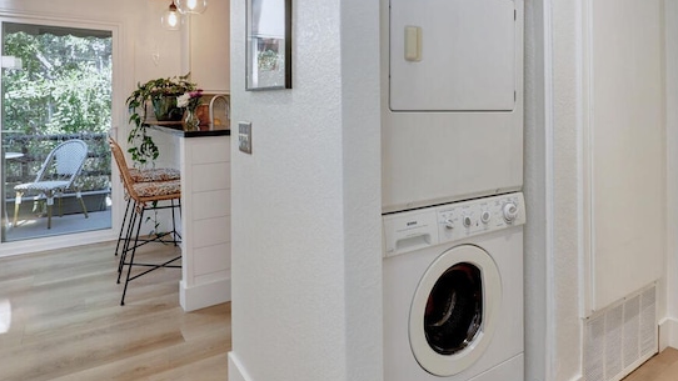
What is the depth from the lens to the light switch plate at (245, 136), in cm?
175.5
